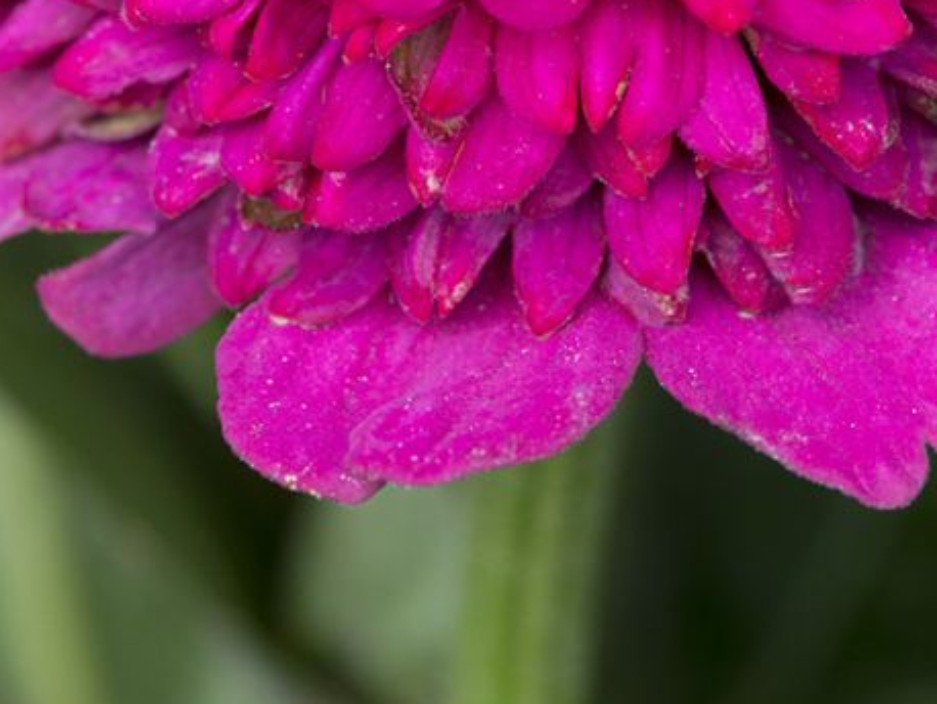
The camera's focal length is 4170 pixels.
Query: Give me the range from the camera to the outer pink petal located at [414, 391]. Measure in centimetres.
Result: 14.8
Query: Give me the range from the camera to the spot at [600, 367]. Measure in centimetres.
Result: 14.8
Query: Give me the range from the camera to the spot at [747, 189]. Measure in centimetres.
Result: 14.8
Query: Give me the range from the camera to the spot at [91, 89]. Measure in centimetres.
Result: 15.2
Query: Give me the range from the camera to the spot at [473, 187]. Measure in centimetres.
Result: 14.6
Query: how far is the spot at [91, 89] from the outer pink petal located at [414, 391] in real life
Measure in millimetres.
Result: 16
